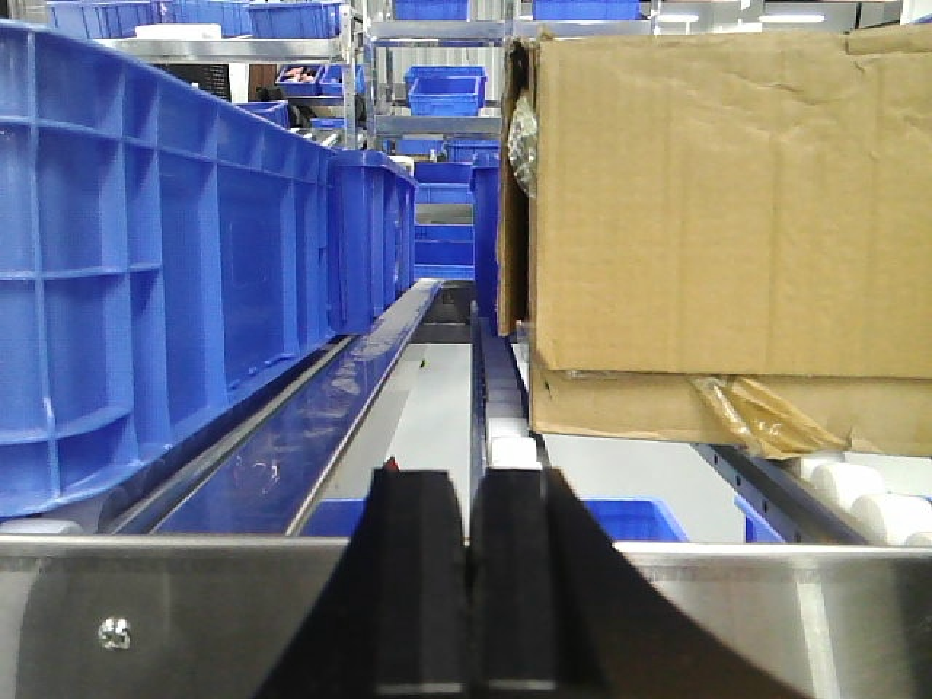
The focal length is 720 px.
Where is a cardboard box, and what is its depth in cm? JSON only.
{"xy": [712, 219], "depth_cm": 33.1}
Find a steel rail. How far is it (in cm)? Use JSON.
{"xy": [146, 613], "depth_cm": 21.4}
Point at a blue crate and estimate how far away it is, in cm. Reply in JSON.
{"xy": [160, 248], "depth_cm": 29.8}
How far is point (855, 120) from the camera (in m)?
0.320
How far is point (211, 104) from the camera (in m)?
0.345
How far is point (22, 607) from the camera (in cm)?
21.6
